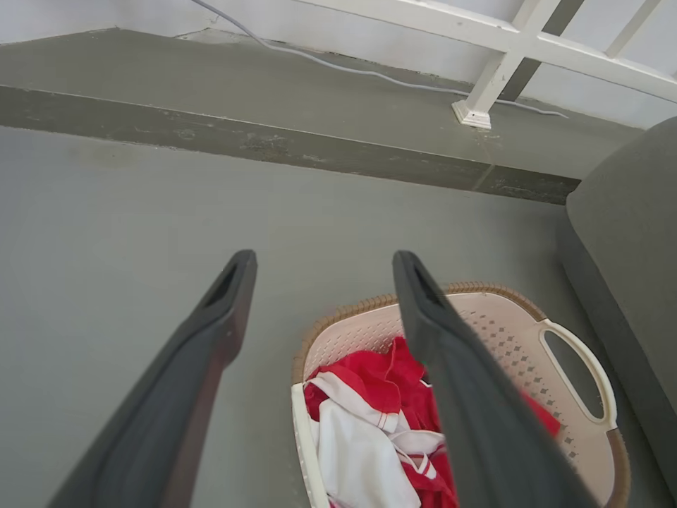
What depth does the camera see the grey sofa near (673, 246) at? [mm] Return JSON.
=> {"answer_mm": 416}
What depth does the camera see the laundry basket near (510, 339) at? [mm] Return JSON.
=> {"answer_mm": 404}
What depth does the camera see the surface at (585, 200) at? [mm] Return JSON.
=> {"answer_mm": 536}
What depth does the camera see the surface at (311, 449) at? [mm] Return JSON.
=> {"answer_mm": 247}
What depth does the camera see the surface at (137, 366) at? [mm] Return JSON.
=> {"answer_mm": 366}
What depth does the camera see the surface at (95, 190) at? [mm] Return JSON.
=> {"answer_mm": 472}
